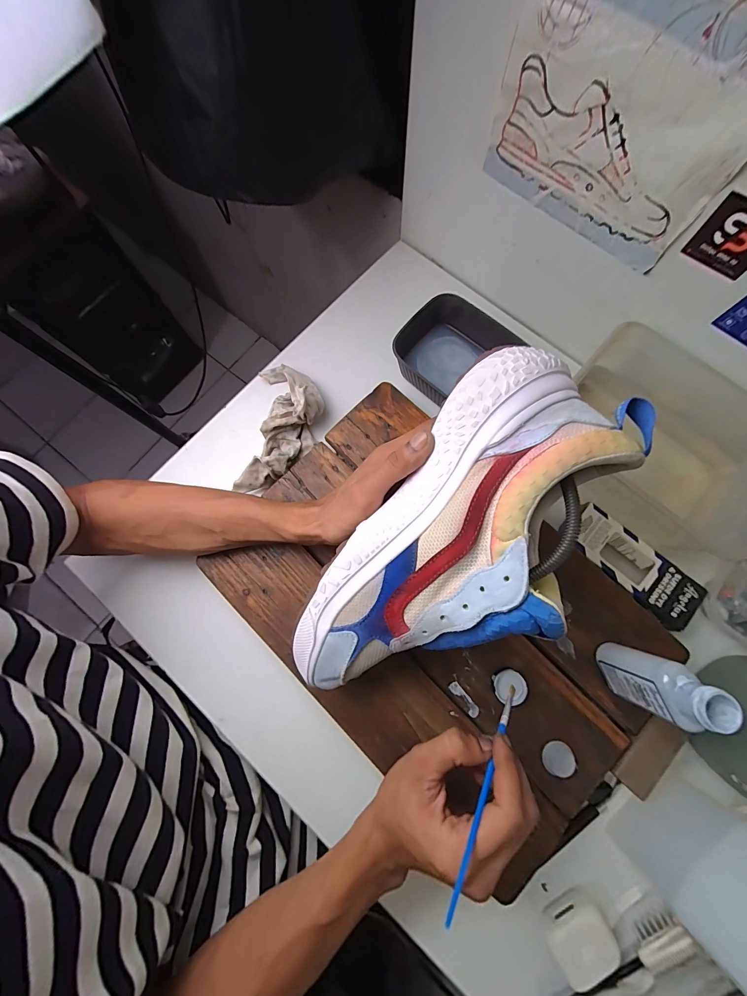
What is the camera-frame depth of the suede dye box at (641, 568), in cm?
36.8
